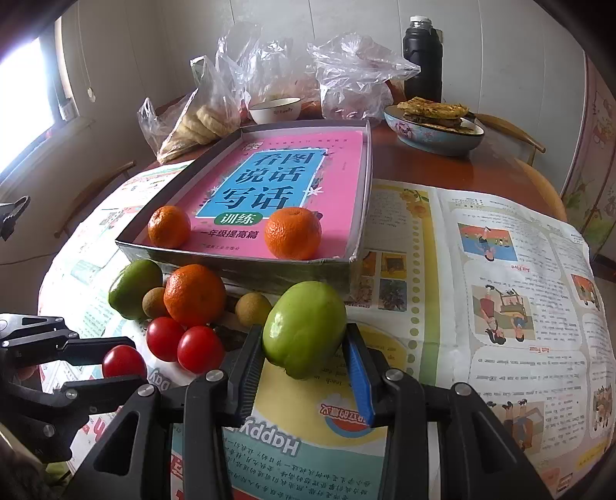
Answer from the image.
Q: Putting the cherry tomato seen at (200, 348) into the spot the newspaper seen at (477, 289) currently occupies means moving it which way in the image, left or right?
A: right
Q: From the camera's view, which way should the cherry tomato seen at (200, 348) be slid if it is meant to get closer to the newspaper seen at (477, 289) sideways: right or left?
A: right
